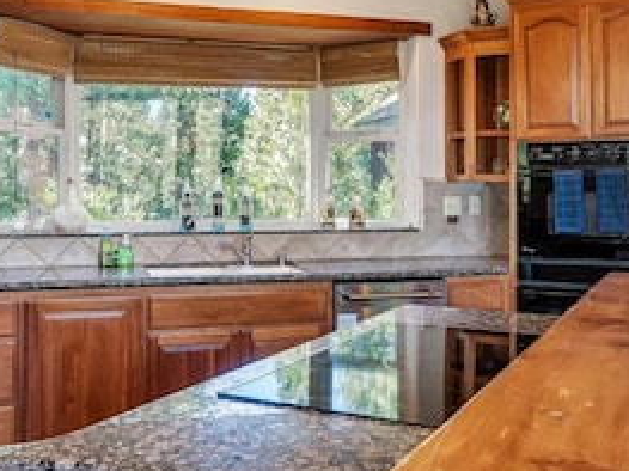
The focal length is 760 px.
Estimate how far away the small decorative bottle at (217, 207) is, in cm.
433.2
